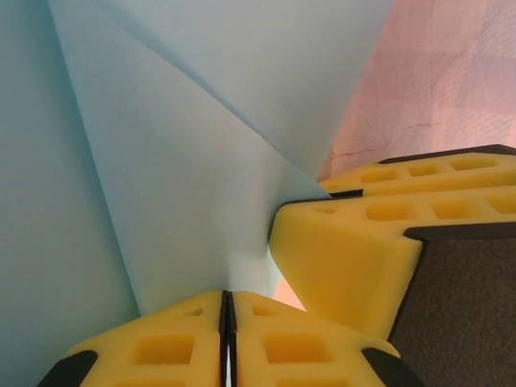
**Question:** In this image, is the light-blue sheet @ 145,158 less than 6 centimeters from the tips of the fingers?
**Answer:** yes

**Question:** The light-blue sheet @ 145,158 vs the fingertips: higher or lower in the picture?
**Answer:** higher

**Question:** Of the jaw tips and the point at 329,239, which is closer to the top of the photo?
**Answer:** the point at 329,239

